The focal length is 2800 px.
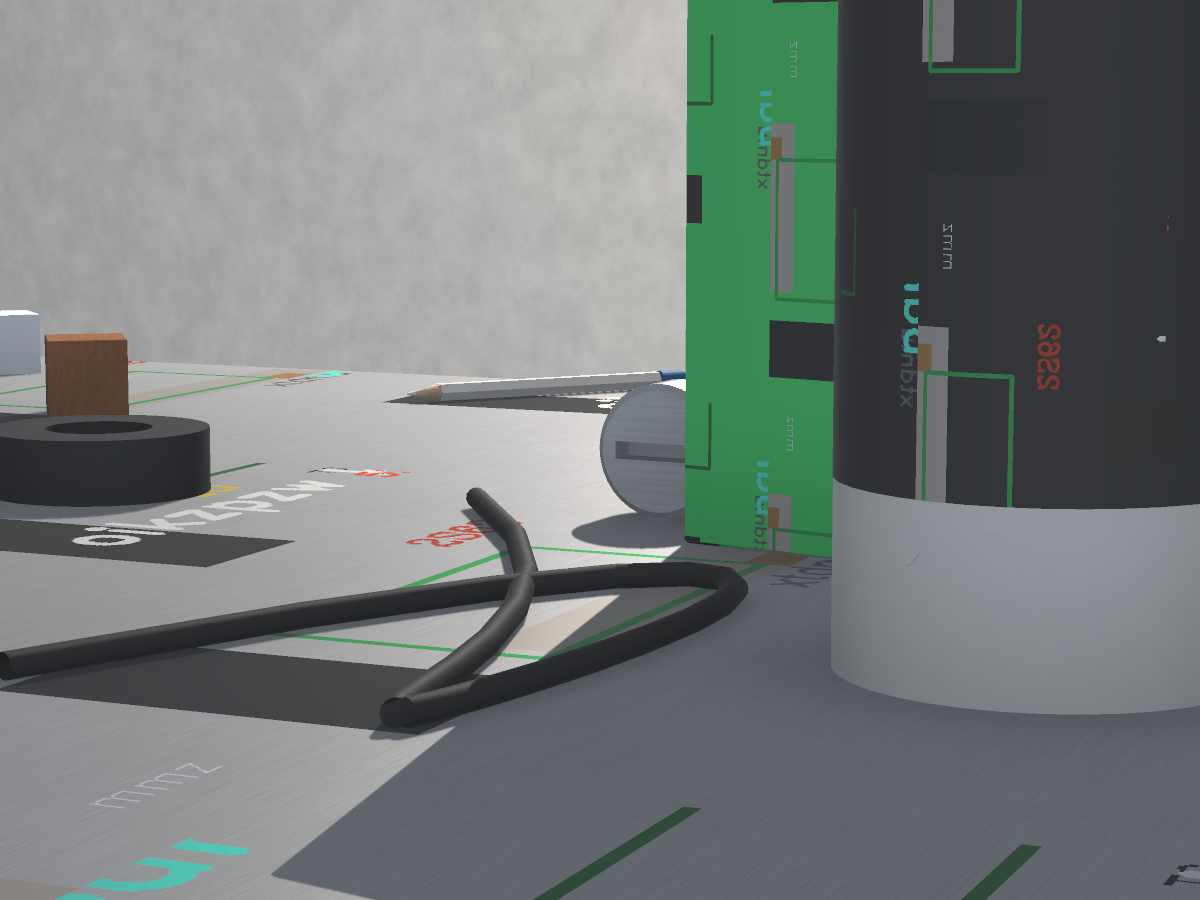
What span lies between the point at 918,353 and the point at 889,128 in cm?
4.4

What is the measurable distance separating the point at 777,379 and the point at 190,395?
0.429 meters

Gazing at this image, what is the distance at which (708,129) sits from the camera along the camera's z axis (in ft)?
2.371

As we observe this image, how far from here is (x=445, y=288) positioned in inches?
159.65

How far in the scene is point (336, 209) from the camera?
4.161 metres

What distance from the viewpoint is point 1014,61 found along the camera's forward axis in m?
0.525

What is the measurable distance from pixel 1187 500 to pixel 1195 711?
0.041 metres

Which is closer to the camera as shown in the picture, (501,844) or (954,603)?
(501,844)

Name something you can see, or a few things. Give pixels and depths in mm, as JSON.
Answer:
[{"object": "pencil", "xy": [545, 385], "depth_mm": 1091}]

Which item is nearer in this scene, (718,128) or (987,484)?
(987,484)

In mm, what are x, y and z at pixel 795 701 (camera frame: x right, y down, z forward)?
(38, 49, 550)

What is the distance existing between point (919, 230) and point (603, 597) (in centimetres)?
15.8

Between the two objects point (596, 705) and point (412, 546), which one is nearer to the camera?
point (596, 705)

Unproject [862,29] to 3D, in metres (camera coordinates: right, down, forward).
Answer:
(0.052, -0.083, 0.548)

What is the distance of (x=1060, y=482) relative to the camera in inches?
20.98

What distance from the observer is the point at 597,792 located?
1.571 ft

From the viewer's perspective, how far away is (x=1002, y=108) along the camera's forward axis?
527mm

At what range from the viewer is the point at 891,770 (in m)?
0.494
